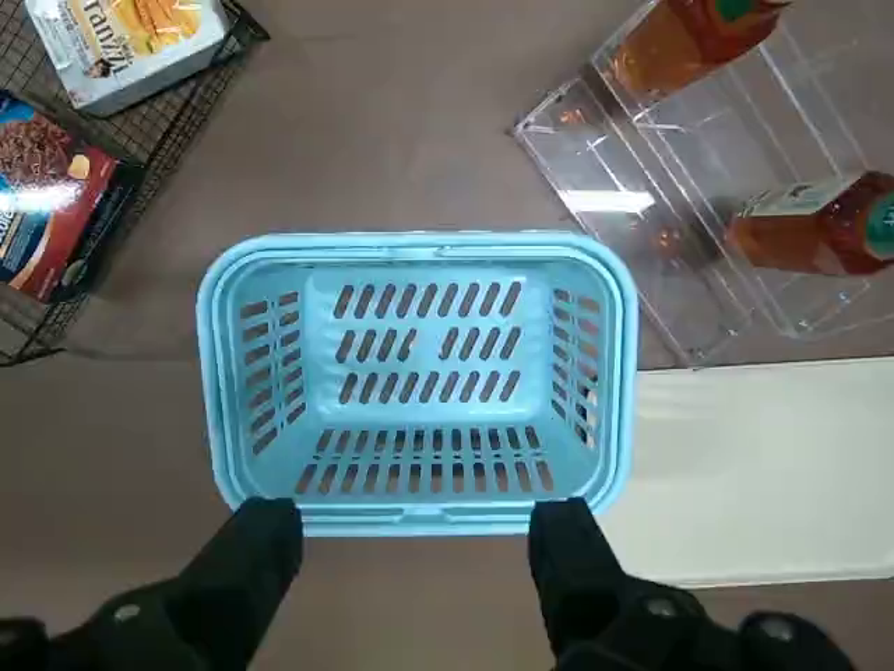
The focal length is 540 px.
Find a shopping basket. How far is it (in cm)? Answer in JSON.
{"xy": [419, 364], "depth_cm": 58.0}
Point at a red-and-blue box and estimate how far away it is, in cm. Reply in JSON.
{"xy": [49, 196], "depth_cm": 48.8}
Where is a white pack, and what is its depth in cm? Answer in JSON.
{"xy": [126, 49], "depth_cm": 47.6}
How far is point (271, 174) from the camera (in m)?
0.545
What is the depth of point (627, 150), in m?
0.540
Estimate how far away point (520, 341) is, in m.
0.575
